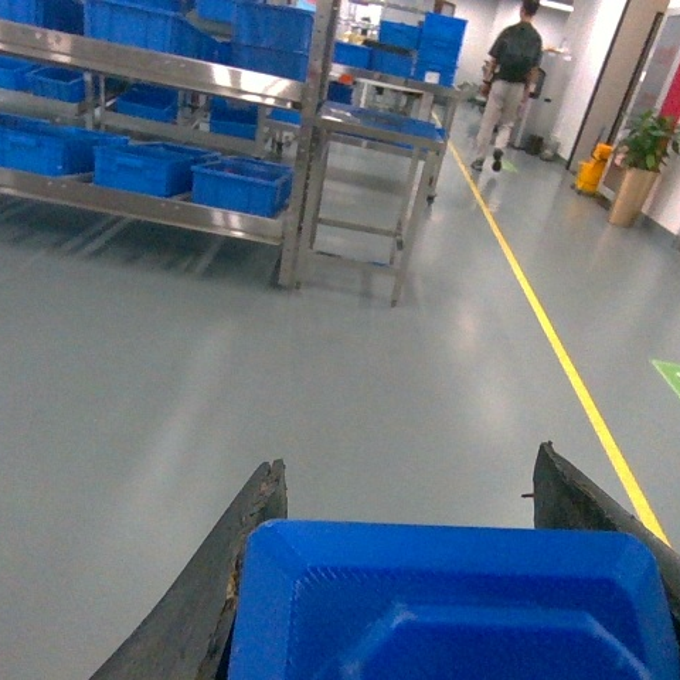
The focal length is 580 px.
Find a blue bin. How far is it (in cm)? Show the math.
Location: (342, 601)
Opposite edges: (240, 599), (665, 599)
Span in the image = 665 − 240 = 425 px
Physical span ≈ 4.7 cm
Distance from the camera = focal length × physical span / span in the image = 580 × 4.7 / 425 = 6.4 cm
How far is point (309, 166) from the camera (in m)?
2.392
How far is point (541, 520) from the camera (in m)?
0.090
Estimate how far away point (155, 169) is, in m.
2.357
